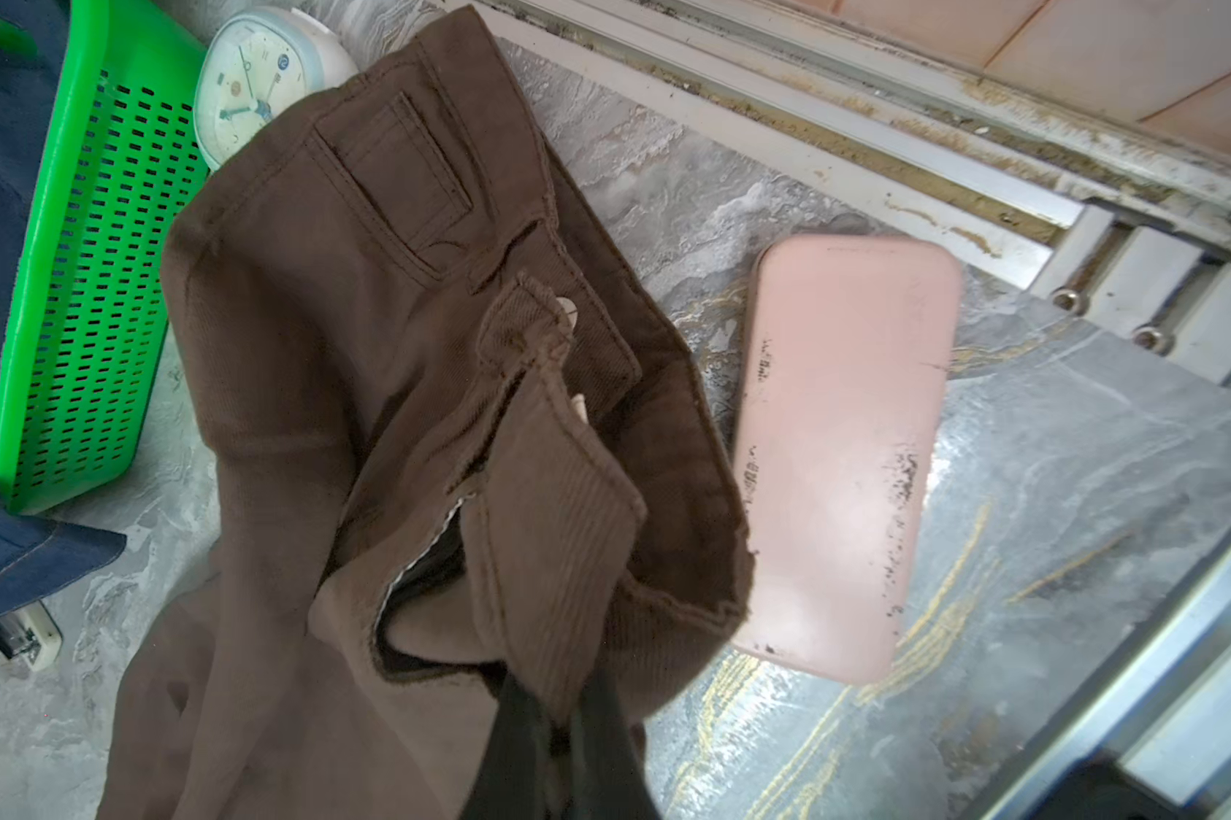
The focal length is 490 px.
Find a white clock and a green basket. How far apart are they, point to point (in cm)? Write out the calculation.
White clock: pixel (277, 55), depth ≈ 26.9 cm
Green basket: pixel (122, 173), depth ≈ 27.2 cm
Offset across the image ≈ 10.6 cm
Depth offset = 27.2 − 26.9 = 0.3 cm
Total distance = √(offset across the image² + depth offset²) = √(10.6² + 0.3²) = 10.6 cm
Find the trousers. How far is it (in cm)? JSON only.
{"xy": [374, 314], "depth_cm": 24.7}
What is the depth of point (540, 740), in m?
0.067
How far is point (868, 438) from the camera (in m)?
0.183
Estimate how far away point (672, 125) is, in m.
0.229
